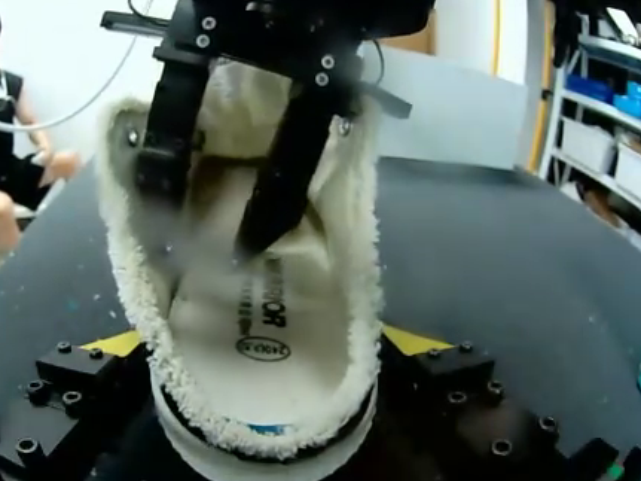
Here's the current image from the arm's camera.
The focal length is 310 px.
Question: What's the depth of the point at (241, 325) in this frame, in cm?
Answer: 10.8 cm

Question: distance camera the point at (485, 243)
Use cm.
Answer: 23.0 cm

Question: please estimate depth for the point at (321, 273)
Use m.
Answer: 0.138 m

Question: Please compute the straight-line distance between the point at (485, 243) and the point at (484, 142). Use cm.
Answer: 25.7 cm

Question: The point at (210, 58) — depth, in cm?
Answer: 9.6 cm

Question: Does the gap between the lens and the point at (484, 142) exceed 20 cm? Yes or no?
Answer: yes

